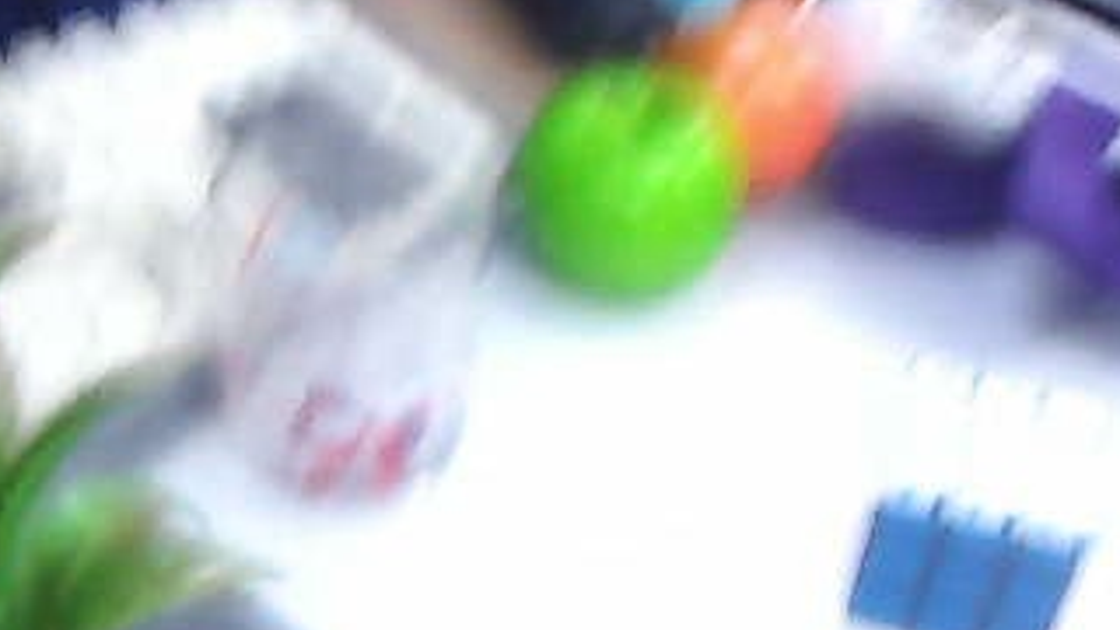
the apple at 631,159 real width (mm) = 78
the apple at 631,159 depth (from camera) (mm) = 518
